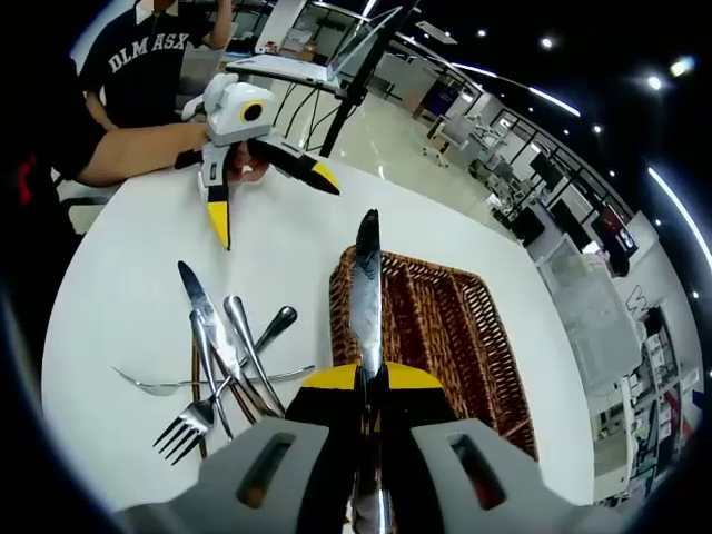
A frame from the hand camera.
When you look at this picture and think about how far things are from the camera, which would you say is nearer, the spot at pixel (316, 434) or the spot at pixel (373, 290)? The spot at pixel (316, 434).
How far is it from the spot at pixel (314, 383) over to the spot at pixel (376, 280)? 0.064 m.
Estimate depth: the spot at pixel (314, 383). 0.086 m.
